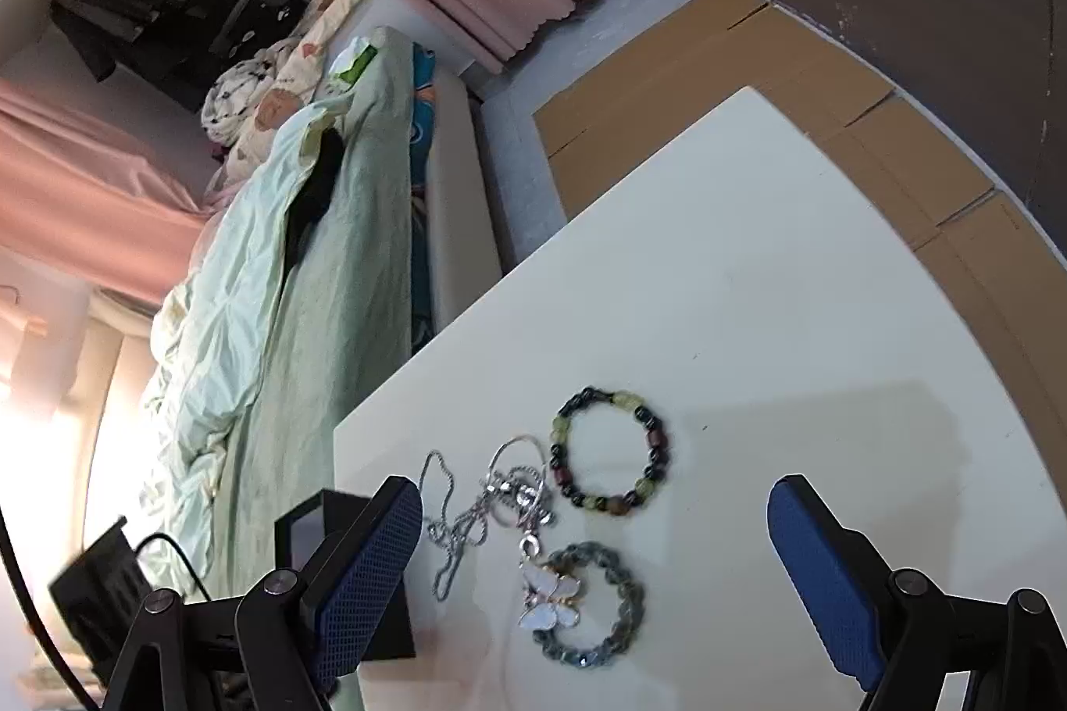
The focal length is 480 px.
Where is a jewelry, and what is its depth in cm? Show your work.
Location: (608, 505)
Endpoints: (602, 512), (616, 392)
Apparent size = √((616 - 602)² + (512 - 392)²) = 121 px
Actual size ≈ 5.6 cm
Depth = focal length · actual size / apparent size = 480 · 5.6 / 121 = 22.2 cm
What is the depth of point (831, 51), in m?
0.693
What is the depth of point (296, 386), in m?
0.508
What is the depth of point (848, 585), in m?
0.070
